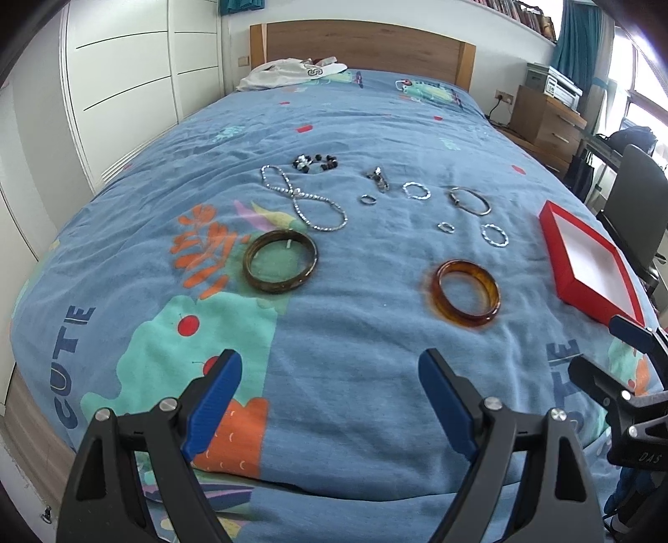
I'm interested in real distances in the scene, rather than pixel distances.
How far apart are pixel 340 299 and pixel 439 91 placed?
1.47 m

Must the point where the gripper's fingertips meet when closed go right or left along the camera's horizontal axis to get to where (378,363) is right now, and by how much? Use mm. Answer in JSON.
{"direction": "right", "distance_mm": 36}

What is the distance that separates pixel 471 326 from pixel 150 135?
1425 mm

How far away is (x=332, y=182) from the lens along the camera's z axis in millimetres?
333

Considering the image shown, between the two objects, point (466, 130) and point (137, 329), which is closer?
point (137, 329)

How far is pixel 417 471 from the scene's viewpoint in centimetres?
13.1

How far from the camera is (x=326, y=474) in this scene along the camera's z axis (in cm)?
13.2

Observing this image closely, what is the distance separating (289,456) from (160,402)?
107 millimetres

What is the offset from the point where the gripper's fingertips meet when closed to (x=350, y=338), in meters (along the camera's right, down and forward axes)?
(0.015, 0.010, 0.063)

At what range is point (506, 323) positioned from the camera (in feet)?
0.66

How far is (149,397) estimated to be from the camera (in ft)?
0.50

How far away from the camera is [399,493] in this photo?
0.12 meters

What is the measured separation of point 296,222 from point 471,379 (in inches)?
9.18

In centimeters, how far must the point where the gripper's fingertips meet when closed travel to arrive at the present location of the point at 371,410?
6.8

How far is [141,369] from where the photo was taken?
0.17 metres

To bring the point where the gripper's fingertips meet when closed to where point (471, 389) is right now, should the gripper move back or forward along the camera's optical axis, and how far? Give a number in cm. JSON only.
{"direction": "back", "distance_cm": 5.4}

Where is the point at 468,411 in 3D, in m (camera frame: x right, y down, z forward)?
(0.044, 0.042, 0.066)

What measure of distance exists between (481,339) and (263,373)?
18.3 centimetres

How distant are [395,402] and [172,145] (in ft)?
2.33

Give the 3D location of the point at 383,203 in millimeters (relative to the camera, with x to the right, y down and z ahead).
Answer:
(67, -98, 309)

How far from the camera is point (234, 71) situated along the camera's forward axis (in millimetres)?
1355

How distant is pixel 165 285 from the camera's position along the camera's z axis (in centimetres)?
22.8

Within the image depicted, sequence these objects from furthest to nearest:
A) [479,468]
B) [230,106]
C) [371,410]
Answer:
[230,106]
[371,410]
[479,468]

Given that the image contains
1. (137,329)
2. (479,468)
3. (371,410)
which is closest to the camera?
(479,468)

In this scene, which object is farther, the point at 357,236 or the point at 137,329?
the point at 357,236

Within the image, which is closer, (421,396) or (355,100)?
(421,396)

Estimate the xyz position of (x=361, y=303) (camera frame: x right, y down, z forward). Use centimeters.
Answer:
(2.6, 1.9, 21.6)
